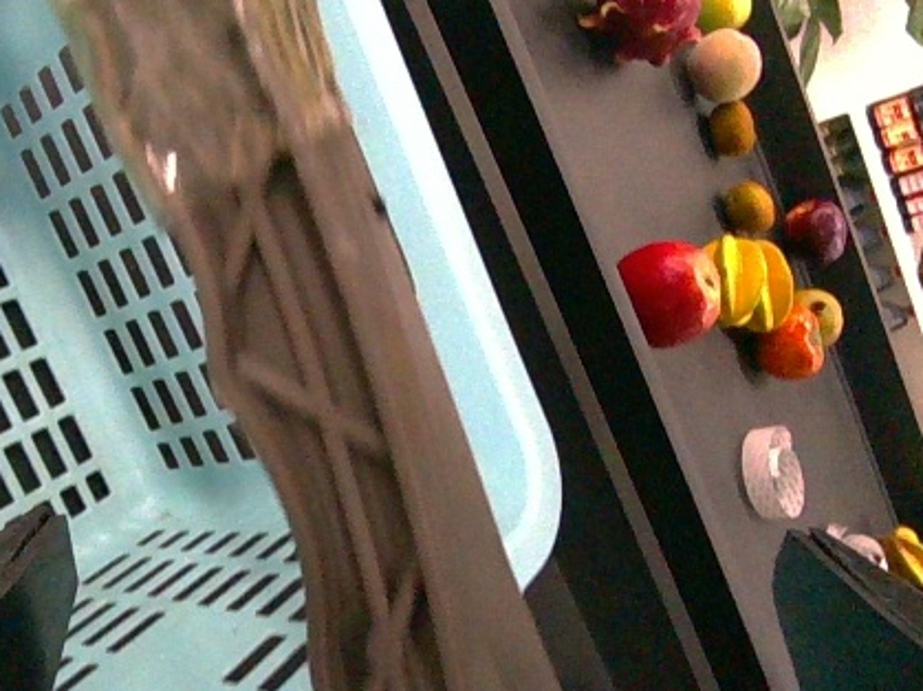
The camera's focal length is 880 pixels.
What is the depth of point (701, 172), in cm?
103.6
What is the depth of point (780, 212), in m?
1.21
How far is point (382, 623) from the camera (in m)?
0.07
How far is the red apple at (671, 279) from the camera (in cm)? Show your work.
Real size ≈ 9.1 cm
Opposite edges: (656, 243), (695, 337)
Size in the image = √((695 − 656)² + (337 − 243)²) = 102 px
Distance = focal length × real size / size in the image = 880 × 9.1 / 102 = 78.5 cm
